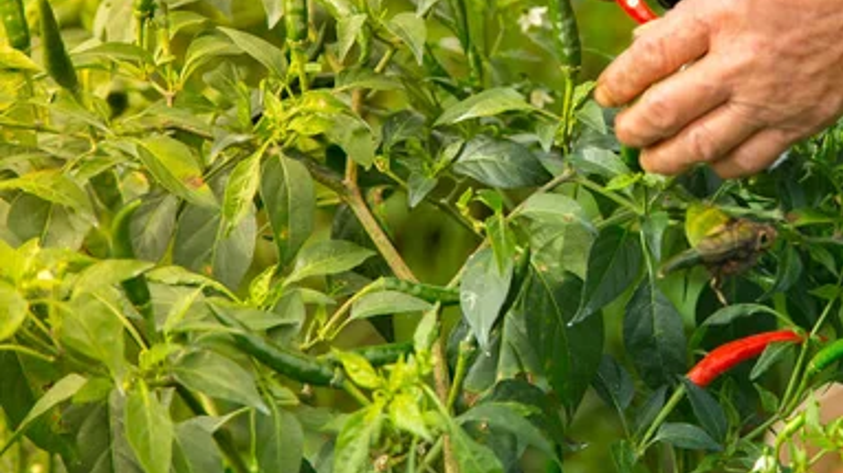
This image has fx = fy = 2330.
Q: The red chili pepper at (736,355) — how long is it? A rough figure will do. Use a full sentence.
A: Based on the photo, the length of the red chili pepper at (736,355) is estimated at 51 millimeters.
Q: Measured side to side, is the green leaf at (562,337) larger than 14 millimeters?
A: yes
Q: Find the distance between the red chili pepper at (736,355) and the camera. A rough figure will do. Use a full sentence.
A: From the lens, the red chili pepper at (736,355) is about 1001 millimeters away.
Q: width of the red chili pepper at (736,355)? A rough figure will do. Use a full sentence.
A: The real-world width of the red chili pepper at (736,355) is close to 10 millimeters.
